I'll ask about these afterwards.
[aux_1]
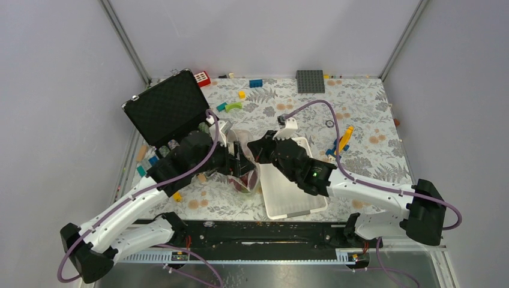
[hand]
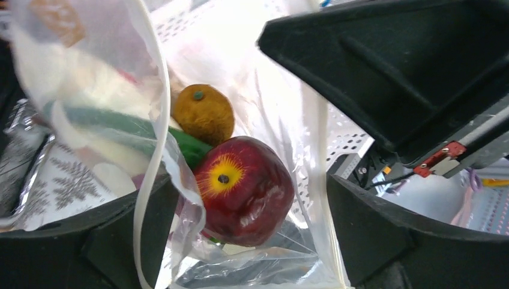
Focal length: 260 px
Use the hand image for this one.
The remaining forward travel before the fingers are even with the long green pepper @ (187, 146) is 0.039 m.
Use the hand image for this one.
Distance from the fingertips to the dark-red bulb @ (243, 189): 0.016 m.
